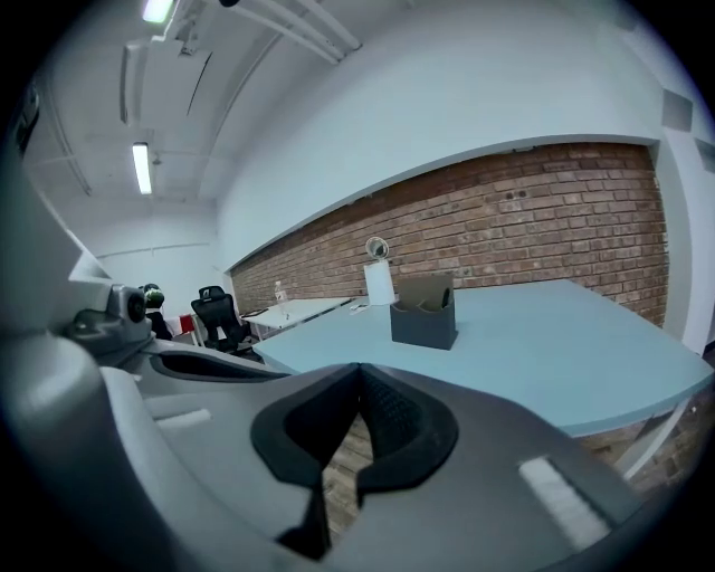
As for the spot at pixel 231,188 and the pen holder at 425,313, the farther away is the spot at pixel 231,188.
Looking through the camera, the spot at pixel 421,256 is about 89.3 cm away.
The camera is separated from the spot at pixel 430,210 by 82.0 cm.
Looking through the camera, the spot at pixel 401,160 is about 73.0 cm away.
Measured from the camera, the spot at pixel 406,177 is 79.1 cm away.
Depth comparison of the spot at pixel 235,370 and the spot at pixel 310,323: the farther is the spot at pixel 310,323.
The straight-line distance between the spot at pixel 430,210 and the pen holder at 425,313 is 68.5 cm.
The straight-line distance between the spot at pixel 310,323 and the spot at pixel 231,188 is 269.5 cm.
